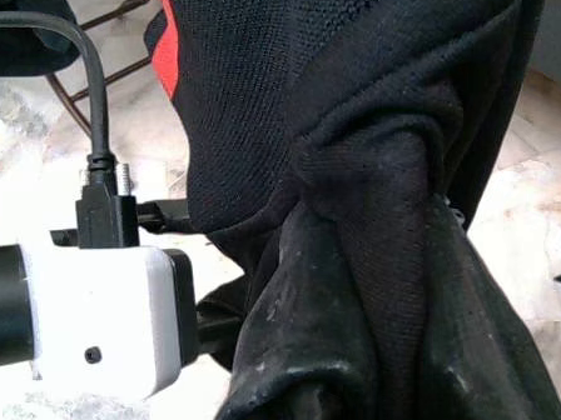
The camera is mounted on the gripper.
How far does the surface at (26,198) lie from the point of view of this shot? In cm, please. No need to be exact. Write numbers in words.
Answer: one hundred ten centimetres
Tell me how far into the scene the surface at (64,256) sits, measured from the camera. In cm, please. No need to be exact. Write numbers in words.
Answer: eighteen centimetres
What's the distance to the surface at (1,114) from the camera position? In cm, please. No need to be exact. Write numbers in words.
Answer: one hundred twenty-six centimetres
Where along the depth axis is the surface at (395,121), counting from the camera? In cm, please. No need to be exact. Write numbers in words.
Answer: six centimetres
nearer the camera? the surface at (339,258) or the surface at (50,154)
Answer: the surface at (339,258)
